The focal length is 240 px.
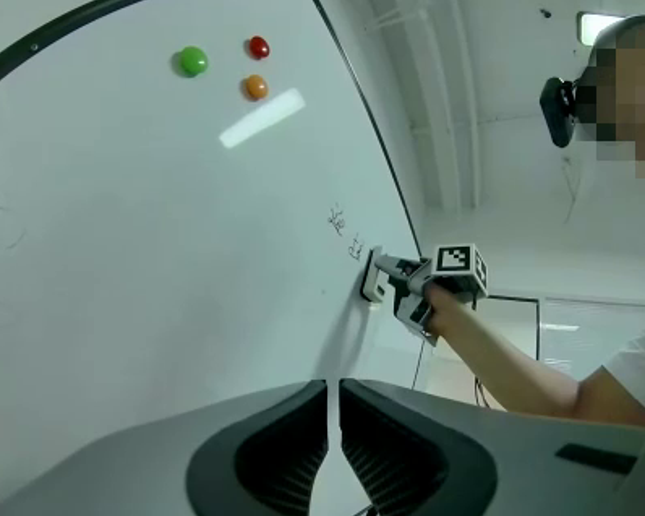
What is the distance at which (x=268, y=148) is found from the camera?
0.277 m

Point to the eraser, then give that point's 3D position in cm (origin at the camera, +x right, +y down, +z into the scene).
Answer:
(375,281), at (10.4, 4.6, 47.2)

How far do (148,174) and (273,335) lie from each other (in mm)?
217

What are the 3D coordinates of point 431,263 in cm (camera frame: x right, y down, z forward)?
(17.7, 0.9, 37.4)

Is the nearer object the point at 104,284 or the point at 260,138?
the point at 104,284

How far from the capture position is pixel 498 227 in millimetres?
2298

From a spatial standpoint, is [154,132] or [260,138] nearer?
[154,132]

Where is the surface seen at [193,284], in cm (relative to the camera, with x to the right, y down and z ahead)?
(-11.7, 2.4, 20.8)

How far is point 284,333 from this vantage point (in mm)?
304

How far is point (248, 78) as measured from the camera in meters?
0.239

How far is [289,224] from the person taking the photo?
31.0cm

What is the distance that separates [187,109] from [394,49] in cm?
218.9

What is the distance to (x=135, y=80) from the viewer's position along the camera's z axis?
151 mm

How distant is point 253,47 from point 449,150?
2.136m

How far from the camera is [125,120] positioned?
15.1 cm

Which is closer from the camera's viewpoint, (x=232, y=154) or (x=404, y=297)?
(x=232, y=154)

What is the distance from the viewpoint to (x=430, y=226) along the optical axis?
2.689 metres

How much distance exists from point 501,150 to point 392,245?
2288 millimetres
